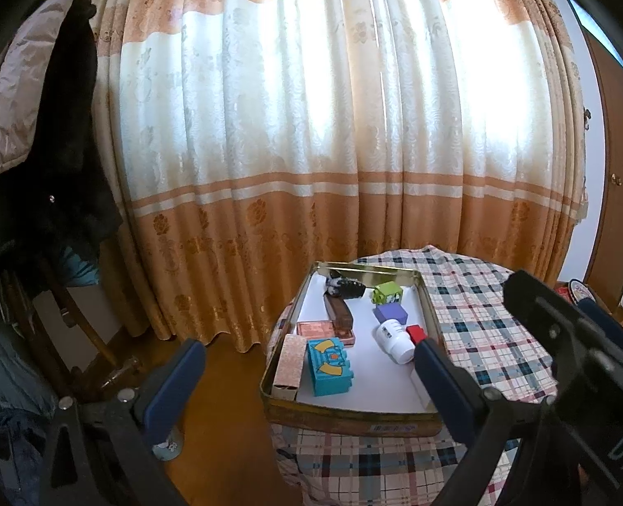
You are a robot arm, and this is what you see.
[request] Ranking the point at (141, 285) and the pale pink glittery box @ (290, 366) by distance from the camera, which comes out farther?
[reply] The point at (141, 285)
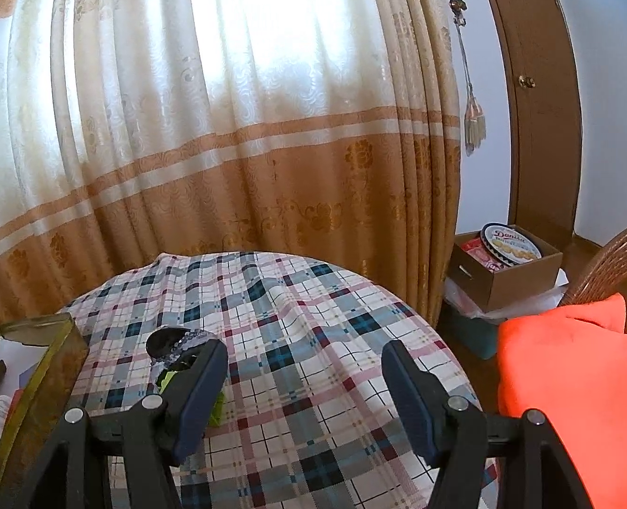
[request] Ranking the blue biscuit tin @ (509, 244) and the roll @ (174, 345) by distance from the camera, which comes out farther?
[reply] The blue biscuit tin
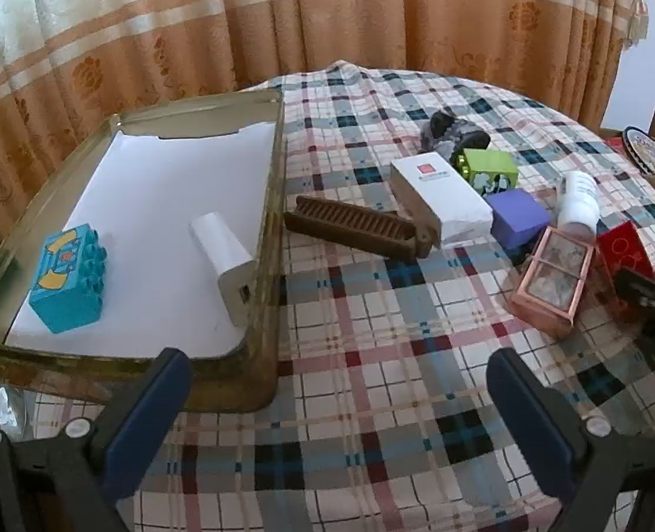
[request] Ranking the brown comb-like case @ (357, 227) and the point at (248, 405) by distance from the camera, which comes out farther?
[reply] The brown comb-like case @ (357, 227)
